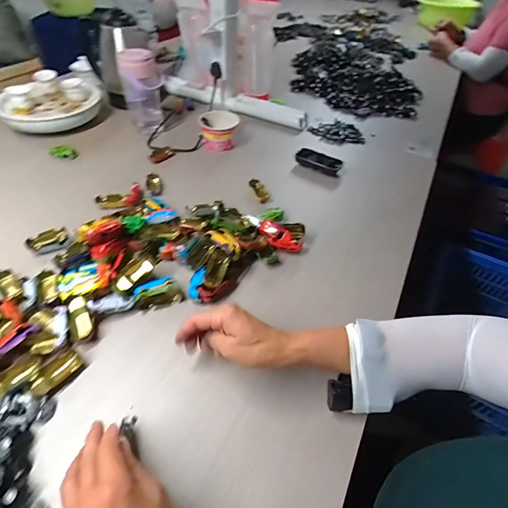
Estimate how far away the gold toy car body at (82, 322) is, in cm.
44.9
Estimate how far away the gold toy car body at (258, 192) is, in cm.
68.5
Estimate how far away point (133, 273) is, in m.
0.484
